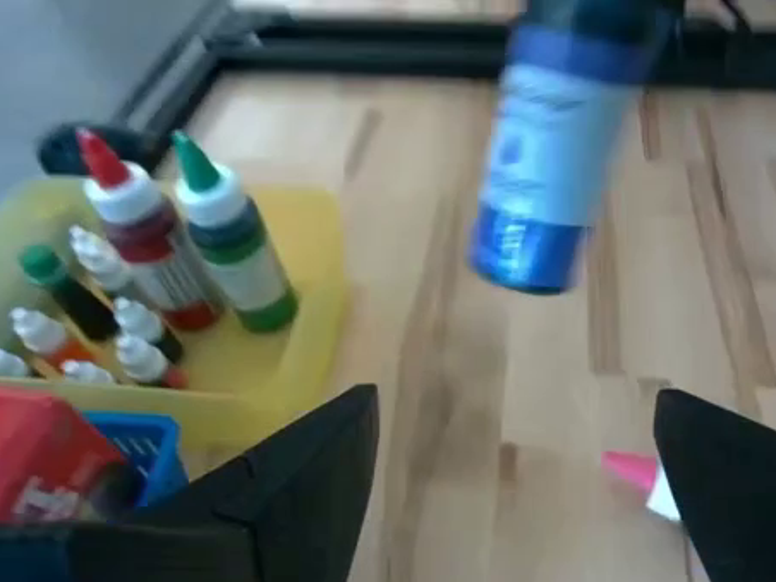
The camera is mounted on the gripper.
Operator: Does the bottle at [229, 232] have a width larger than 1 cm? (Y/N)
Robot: Y
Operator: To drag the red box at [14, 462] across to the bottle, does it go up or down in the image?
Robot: up
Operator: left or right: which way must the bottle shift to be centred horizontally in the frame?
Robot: right
